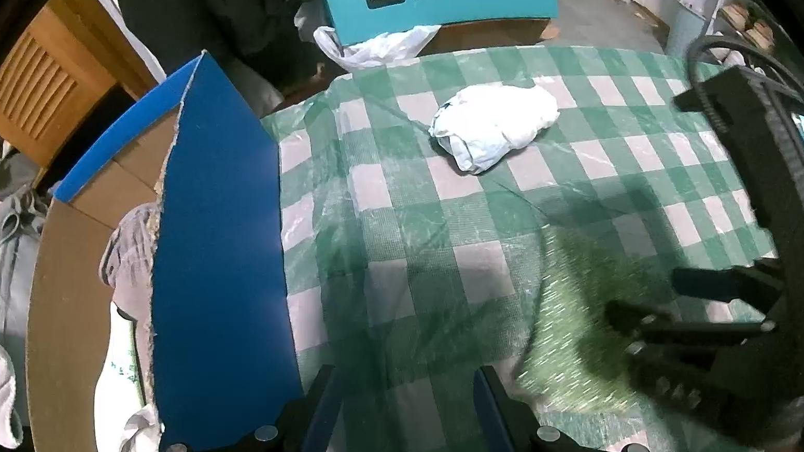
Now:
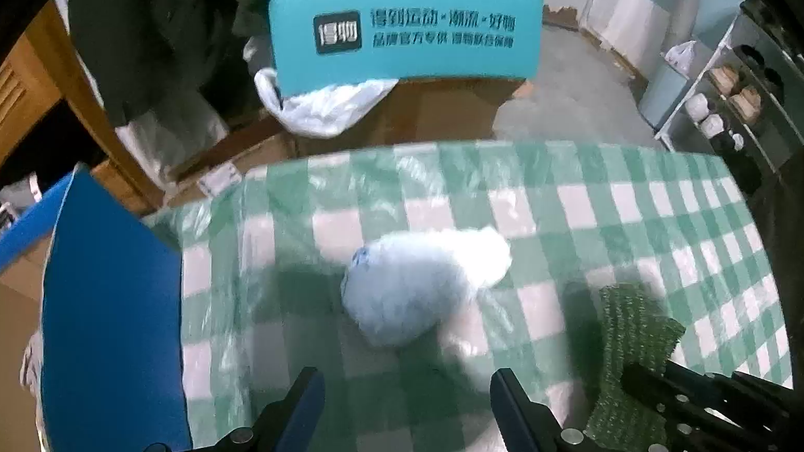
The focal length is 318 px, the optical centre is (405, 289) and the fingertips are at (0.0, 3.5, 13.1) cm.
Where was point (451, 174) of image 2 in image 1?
[501, 67]
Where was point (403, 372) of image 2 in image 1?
[487, 194]
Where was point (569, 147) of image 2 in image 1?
[591, 49]
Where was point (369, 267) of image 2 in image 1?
[454, 106]
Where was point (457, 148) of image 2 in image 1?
[502, 50]
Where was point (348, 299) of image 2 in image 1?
[440, 130]
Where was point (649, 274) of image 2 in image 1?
[681, 145]
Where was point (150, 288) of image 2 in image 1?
[257, 164]
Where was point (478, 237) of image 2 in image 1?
[533, 91]
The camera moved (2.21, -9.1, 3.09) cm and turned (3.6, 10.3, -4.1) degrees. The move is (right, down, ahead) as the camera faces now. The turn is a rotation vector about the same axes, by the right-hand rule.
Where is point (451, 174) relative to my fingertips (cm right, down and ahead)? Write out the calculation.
Same point in image 1: (501, 67)
Lens distortion: too large to triangulate
Depth ~ 20.6 cm
Right of the camera ~ 3.2 cm
Down from the camera ~ -7.8 cm
From the fingertips = (right, down, depth) - fingertips = (3.2, -7.8, 20.6) - (0.0, 3.5, 13.1) = (3.2, -11.3, 7.5) cm
Would the fingertips close on that exact spot? no
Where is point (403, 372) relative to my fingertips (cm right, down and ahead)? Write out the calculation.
Same point in image 1: (487, 194)
Lens distortion: small
Without the rotation = (487, 194) rotated by (-3.6, -10.3, 4.1) degrees = (433, 222)
Disparity in y = 222 - 372 = -150 px
Pixels from centre = 222 - 289 = -67 px
Depth = (focal length * move down - pixels from centre * move ahead) / disparity = (318 * (-9.1) - (-67) * 3.09) / (-150) = (-2893.8 - (-207.03)) / (-150) = -2686.77 / (-150) = 17.9 cm
Right of the camera = (x - centre x) * depth / focal length = (403 - 405) * 17.9 / 318 = -0.1 cm
Down from the camera = (y - centre y) * depth / focal length = (372 - 289) * 17.9 / 318 = 4.7 cm
From the fingertips = (right, down, depth) - fingertips = (-0.1, 4.7, 17.9) - (0.0, 3.5, 13.1) = (-0.1, 1.2, 4.8) cm
Would the fingertips close on that exact spot? no
